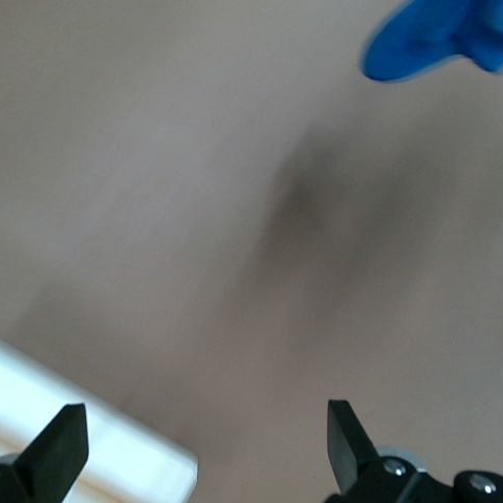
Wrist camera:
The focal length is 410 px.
Aiming the tool tip at the blue cloth at pixel (490, 31) without moving forward requires 0.189 m right and 0.208 m up.
In the pointing direction, the distance still to close between the jaws and the blue cloth at pixel (490, 31) is 0.137 m.
